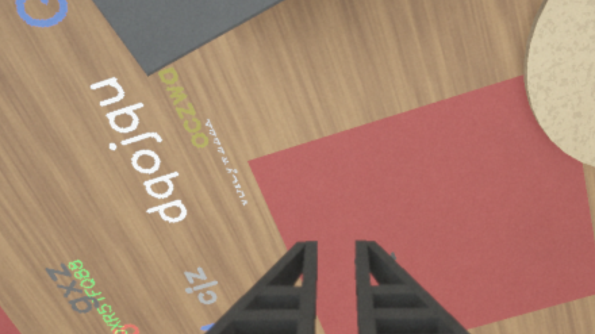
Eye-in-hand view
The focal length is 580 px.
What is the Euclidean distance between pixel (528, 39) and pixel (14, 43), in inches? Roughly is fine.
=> 7 in
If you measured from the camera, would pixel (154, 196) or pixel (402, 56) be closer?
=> pixel (402, 56)
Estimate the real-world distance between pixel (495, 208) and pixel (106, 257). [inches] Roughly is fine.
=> 7 in
